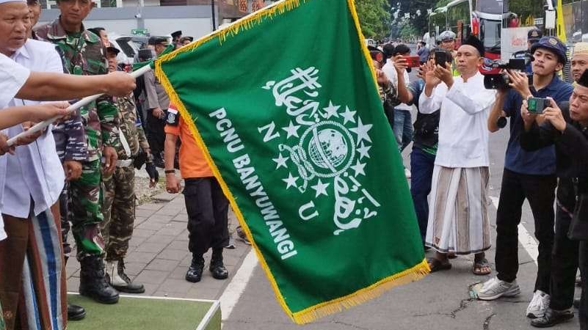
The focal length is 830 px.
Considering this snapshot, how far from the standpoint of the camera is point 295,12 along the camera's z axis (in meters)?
3.39

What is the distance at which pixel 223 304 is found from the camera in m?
6.02

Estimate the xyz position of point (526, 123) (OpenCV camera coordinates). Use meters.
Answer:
(1.42, -0.25, 5.04)

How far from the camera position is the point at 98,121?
16.4 feet

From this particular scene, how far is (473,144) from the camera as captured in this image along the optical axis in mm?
6415

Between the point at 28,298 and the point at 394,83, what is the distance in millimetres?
4379

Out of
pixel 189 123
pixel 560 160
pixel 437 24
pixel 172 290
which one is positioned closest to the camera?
pixel 189 123

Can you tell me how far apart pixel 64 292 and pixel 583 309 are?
300 cm

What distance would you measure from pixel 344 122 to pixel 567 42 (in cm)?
1400

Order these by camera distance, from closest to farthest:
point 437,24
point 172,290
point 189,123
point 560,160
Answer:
1. point 189,123
2. point 560,160
3. point 172,290
4. point 437,24

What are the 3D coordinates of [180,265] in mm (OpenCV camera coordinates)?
(-963, 847, 7065)

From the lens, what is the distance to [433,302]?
5.97 metres

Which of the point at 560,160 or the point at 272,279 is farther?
the point at 560,160

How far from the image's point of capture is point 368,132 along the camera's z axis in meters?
3.45

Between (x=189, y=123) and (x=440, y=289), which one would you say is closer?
(x=189, y=123)

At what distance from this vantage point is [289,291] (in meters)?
3.38

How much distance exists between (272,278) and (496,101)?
2.93m

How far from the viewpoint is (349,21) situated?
3.48m

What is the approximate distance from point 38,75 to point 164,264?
14.6ft

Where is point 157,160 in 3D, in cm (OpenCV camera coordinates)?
(-196, -6, 1193)

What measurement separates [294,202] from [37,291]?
1433 mm

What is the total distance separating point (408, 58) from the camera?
23.6 feet

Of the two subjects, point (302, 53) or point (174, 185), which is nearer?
point (302, 53)
